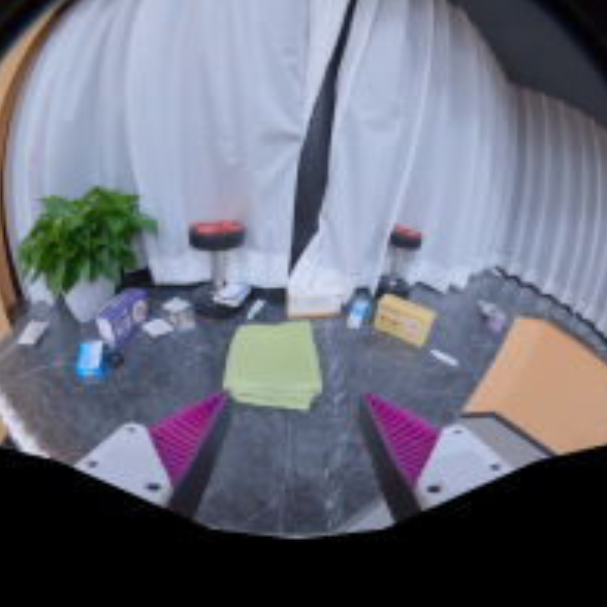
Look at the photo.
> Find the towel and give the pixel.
274,366
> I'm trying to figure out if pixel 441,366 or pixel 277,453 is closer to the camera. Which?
pixel 277,453
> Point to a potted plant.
85,243
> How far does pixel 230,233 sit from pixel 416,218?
approx. 69.9 cm
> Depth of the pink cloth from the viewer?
no pink cloth in this image
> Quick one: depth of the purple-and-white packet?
approx. 59.4 cm
